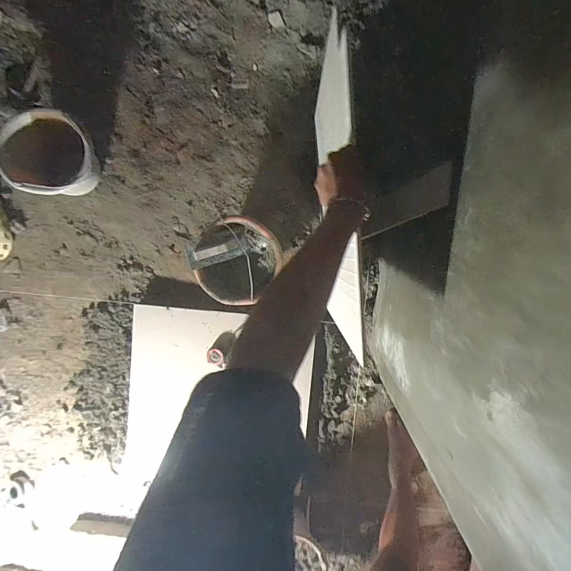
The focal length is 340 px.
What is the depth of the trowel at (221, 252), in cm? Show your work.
Endpoints: (188, 262), (250, 243)
Physical size ≈ 18.7 cm
Size in the image = √((250 − 188)² + (262 − 243)²) = 65 px
Depth = focal length × physical size ÷ size in the image = 340 × 18.7 ÷ 65 = 97.8 cm
